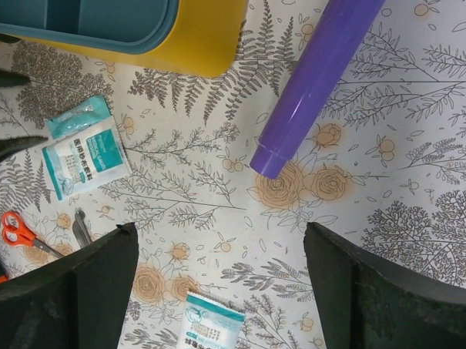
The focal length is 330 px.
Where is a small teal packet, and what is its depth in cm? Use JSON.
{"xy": [91, 112], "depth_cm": 32.6}
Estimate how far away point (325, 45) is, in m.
0.23
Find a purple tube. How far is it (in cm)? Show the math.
Location: (313, 88)
Opposite edges: (294, 71), (331, 92)
Span in pixels = sqrt((331 - 294)**2 + (92 - 71)**2) = 43 px
Physical span ~ 3.0 cm
Depth = focal length * physical span / span in pixels = 330 * 3.0 / 43 = 23.0 cm
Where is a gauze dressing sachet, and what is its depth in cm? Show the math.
Location: (211, 323)
Opposite edges: (181, 330), (236, 342)
Span in pixels = sqrt((236 - 181)**2 + (342 - 330)**2) = 56 px
Physical span ~ 5.7 cm
Depth = focal length * physical span / span in pixels = 330 * 5.7 / 56 = 33.6 cm
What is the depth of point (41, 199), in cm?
36.7
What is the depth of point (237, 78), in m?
0.28
